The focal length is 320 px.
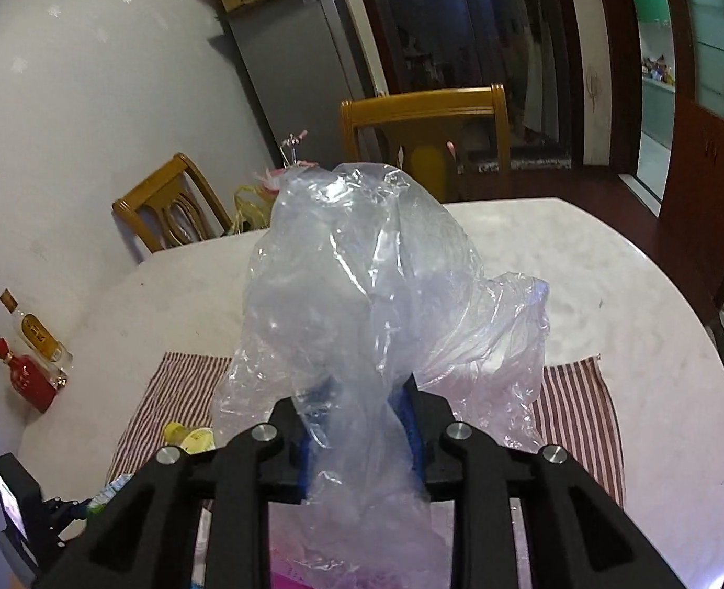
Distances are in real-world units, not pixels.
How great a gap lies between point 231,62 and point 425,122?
4.644ft

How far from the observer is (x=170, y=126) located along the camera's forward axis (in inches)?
39.41

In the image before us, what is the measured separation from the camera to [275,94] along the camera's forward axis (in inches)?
56.83

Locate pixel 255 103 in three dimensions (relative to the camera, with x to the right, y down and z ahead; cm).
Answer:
(-63.7, -112.9, 158.7)

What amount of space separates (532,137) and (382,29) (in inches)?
61.75

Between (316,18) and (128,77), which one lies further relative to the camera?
(316,18)

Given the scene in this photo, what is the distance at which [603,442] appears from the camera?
0.215m

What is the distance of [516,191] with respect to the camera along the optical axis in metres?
2.029

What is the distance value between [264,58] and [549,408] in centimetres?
183.6

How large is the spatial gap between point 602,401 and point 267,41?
1.864 m

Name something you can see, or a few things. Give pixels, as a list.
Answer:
- clear bag (373, 284)

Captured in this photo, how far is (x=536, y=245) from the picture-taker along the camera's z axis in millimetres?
436

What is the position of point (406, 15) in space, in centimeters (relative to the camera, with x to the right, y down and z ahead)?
(32.5, -204.4, 167.0)

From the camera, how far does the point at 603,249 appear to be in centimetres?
39.2

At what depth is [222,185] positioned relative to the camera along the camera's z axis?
4.430 ft

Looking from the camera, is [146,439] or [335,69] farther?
[335,69]

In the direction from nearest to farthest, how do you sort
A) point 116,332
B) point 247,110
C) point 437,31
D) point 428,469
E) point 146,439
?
point 428,469 → point 146,439 → point 116,332 → point 247,110 → point 437,31

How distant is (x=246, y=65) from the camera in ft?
4.346
